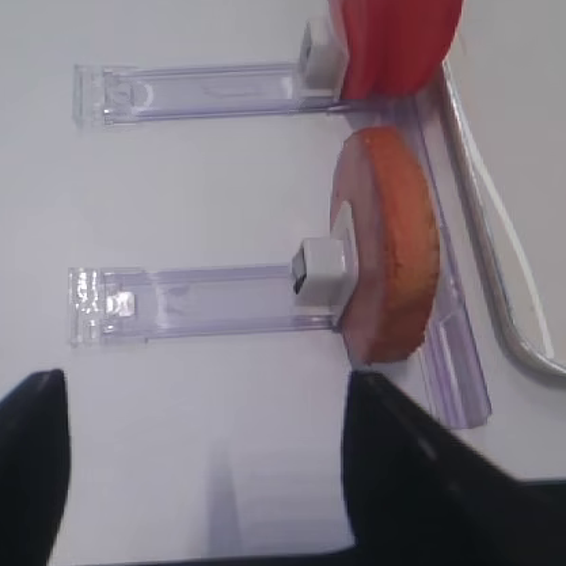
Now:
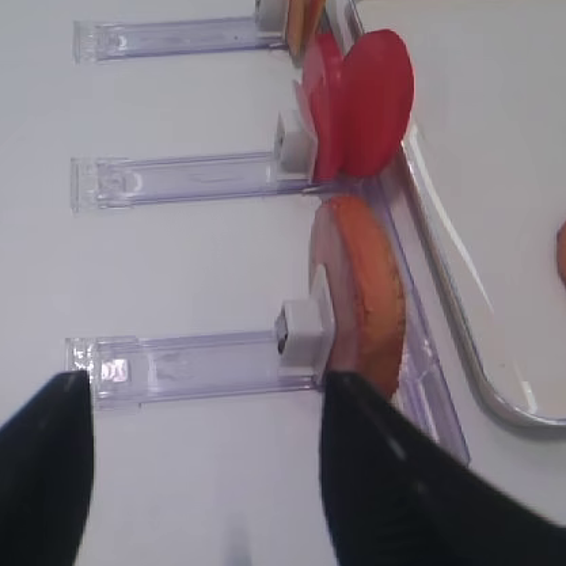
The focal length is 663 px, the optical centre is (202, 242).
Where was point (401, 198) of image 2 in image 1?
[434, 119]
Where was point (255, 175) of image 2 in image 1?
[277, 90]
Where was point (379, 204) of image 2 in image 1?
[412, 126]
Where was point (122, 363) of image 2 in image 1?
[128, 296]
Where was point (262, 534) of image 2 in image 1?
[269, 475]
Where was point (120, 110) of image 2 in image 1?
[129, 10]
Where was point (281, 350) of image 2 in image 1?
[297, 290]
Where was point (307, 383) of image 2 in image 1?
[323, 323]
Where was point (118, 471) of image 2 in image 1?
[123, 407]
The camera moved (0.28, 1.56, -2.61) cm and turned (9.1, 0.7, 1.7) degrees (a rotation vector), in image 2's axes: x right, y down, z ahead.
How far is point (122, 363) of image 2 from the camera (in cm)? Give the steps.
In image 1: (128, 296)
Lens distortion: small
With the camera's turn undone = (128, 296) rotated by (-9.1, -0.7, -1.7) degrees = (121, 407)
Shift in y = 407 - 363 = 44 px
Pixels from centre = 407 - 242 = 165 px
Depth = (focal length · move down - pixels from centre · move ahead) / shift = (663 · 1.56 - 165 · (-2.61)) / 44 = (1034.28 - (-430.65)) / 44 = 1464.93 / 44 = 33.3 cm
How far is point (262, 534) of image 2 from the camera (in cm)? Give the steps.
In image 1: (269, 475)
Lens distortion: small
With the camera's turn undone = (269, 475) rotated by (-9.1, -0.7, -1.7) degrees = (274, 599)
Shift in y = 599 - 534 = 65 px
Pixels from centre = 599 - 242 = 357 px
Depth = (focal length · move down - pixels from centre · move ahead) / shift = (663 · 1.56 - 357 · (-2.61)) / 65 = (1034.28 - (-931.77)) / 65 = 1966.05 / 65 = 30.2 cm
